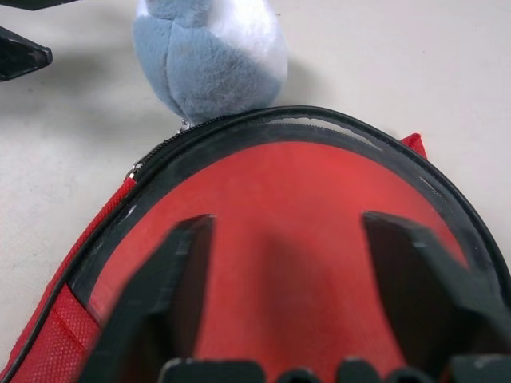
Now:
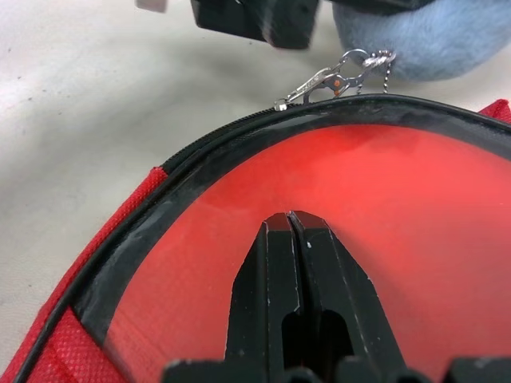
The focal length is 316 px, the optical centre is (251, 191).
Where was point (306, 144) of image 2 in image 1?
[252, 160]
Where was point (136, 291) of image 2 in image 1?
[114, 266]
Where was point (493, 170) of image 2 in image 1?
[393, 189]
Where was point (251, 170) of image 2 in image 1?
[206, 179]
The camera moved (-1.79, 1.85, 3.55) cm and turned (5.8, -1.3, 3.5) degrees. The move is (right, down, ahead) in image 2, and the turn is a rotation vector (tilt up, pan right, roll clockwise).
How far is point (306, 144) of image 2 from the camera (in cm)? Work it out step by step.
Same point in image 1: (252, 160)
Lens distortion: small
With the camera's turn undone = (252, 160) rotated by (-5.8, 1.3, -3.5) degrees = (258, 192)
Parallax in x = 258 − 306 = -48 px
Pixels from centre = 258 − 251 = 7 px
Depth = (focal length × move right − pixels from centre × move ahead) / parallax = (316 × (-1.79) − 7 × 3.55) / (-48) = (-565.64 − 24.85) / (-48) = -590.49 / (-48) = 12.3 cm
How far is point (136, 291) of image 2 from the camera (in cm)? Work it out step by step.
Same point in image 1: (114, 266)
Lens distortion: small
With the camera's turn undone = (114, 266) rotated by (-5.8, 1.3, -3.5) degrees = (124, 308)
Parallax in y = 308 − 291 = 17 px
Pixels from centre = 308 − 191 = 117 px
Depth = (focal length × move down − pixels from centre × move ahead) / parallax = (316 × 1.85 − 117 × 3.55) / 17 = (584.6 − 415.35) / 17 = 169.25 / 17 = 10.0 cm
